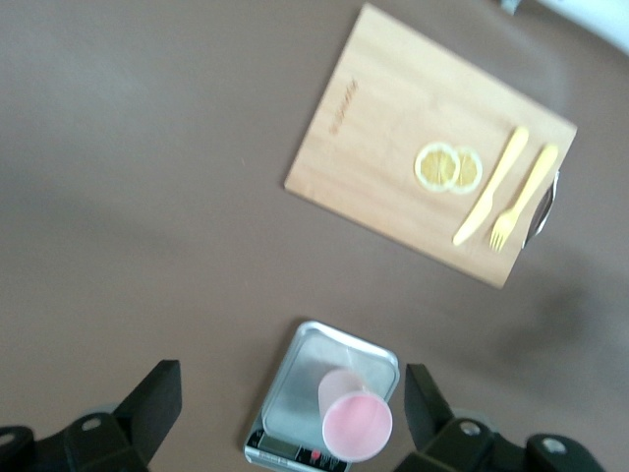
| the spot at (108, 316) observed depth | 18.2 inches |
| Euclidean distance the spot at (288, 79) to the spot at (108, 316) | 14.3 inches |
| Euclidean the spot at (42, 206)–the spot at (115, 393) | 9.6 inches |
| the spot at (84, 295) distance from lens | 18.0 inches |
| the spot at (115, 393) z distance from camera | 18.7 inches |
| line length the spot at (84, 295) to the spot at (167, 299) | 3.8 inches |
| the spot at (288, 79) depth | 18.2 inches |
